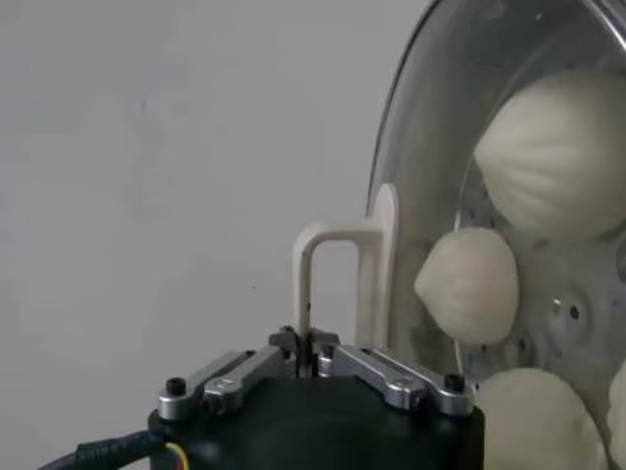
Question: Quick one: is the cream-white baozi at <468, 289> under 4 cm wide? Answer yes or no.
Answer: No

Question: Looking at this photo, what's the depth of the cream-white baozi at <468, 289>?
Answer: 26.3 cm

